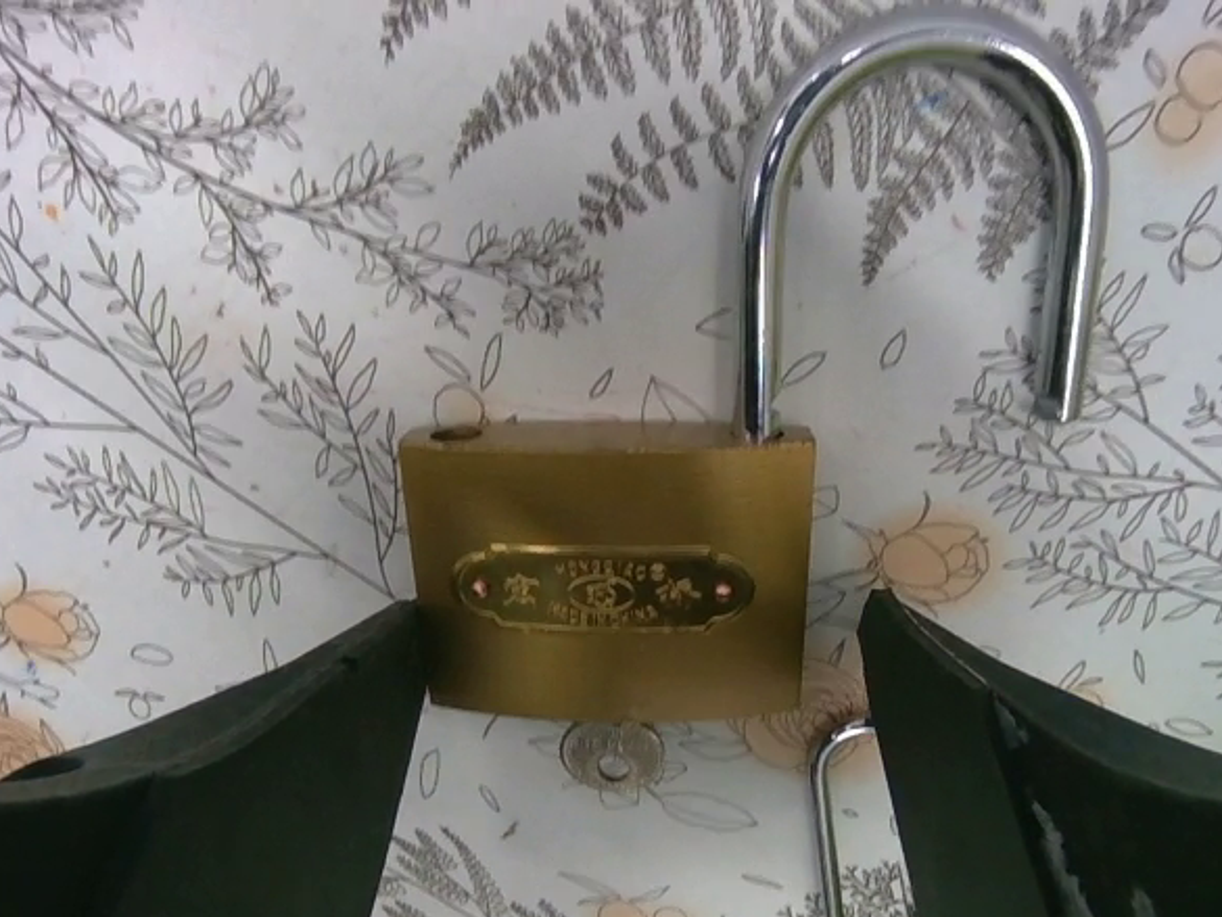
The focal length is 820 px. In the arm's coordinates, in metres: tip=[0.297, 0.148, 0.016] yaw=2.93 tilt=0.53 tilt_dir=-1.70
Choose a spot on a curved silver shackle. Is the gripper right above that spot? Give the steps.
Curved silver shackle: pixel (984, 42)
Where the gripper would land: (646, 615)
Offset right in the image ≈ 0.049 m
Offset up in the image ≈ 0.092 m
Image right, in the arm's axes = (cos(yaw), sin(yaw)) = (cos(2.93), sin(2.93)) = (-0.978, 0.210)
Image up, in the arm's axes = (-sin(yaw), cos(yaw)) = (-0.210, -0.978)
Move = offset right × image right + offset up × image up = 0.049 × (-0.978, 0.210) + 0.092 × (-0.210, -0.978) = (-0.067, -0.080) m
New position = tip + move = (0.297, 0.148) + (-0.067, -0.080) = (0.230, 0.068) m
Length of the move = √((-0.067)² + (-0.080)²) = 0.104 m
Lined up (within 0.02 m)? 0.104 ≥ 0.02, so no
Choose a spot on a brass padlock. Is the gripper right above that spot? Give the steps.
Brass padlock: pixel (608, 569)
Where the gripper would land: (646, 615)
Offset right in the image ≈ -0.005 m
Offset up in the image ≈ 0.014 m
Image right, in the arm's axes = (cos(yaw), sin(yaw)) = (cos(2.93), sin(2.93)) = (-0.978, 0.210)
Image up, in the arm's axes = (-sin(yaw), cos(yaw)) = (-0.210, -0.978)
Move = offset right × image right + offset up × image up = -0.005 × (-0.978, 0.210) + 0.014 × (-0.210, -0.978) = (0.002, -0.015) m
New position = tip + move = (0.297, 0.148) + (0.002, -0.015) = (0.299, 0.133) m
Length of the move = √(0.002² + (-0.015)²) = 0.015 m
Lined up (within 0.02 m)? 0.015 < 0.02, so yes
